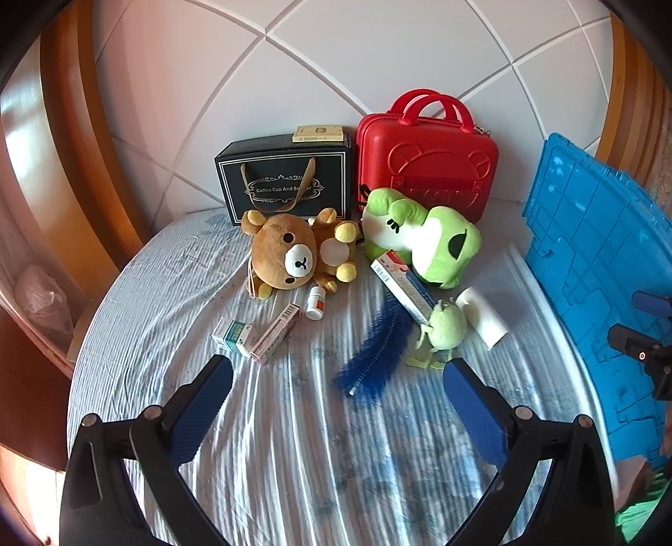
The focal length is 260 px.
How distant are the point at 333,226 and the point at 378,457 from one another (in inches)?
13.33

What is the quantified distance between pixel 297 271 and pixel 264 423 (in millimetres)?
220

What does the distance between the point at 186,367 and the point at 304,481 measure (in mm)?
245

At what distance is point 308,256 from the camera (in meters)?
0.373

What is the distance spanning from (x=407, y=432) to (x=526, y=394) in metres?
0.206

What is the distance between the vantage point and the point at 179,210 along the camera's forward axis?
0.638 metres

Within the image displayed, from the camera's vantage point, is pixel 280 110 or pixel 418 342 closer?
pixel 418 342

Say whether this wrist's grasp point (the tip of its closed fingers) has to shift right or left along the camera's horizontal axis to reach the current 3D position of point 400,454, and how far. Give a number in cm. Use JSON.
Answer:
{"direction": "right", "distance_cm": 8.1}

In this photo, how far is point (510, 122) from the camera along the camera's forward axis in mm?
477

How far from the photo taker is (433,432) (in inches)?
11.03

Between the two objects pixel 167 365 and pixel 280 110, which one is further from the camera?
pixel 280 110

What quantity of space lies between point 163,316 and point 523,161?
1.005m

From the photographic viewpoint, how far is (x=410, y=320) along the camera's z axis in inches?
15.27

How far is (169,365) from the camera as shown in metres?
0.338

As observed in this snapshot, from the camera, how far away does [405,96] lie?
39.8 cm

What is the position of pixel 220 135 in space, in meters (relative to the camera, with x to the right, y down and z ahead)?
(-0.275, -0.358, 0.500)

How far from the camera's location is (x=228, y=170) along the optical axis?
46.2 centimetres

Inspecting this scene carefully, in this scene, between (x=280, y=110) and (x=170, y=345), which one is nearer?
(x=170, y=345)

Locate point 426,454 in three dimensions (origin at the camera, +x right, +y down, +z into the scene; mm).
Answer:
(116, 215, 261)

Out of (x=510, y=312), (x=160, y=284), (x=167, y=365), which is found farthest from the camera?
(x=160, y=284)

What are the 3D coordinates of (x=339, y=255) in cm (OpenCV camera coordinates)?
(0.8, -4.7, 41.1)

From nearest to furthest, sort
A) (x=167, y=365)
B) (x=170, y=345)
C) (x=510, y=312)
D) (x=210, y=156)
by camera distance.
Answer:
(x=167, y=365) < (x=170, y=345) < (x=510, y=312) < (x=210, y=156)

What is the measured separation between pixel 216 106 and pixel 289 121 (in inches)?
7.10

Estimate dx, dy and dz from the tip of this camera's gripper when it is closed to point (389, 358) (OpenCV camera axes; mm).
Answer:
(75, 68, 214)

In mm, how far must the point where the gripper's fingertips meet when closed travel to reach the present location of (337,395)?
219

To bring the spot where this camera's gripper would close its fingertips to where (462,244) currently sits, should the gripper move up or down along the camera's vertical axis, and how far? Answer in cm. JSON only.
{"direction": "up", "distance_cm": 9.4}

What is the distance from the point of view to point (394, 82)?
0.435 meters
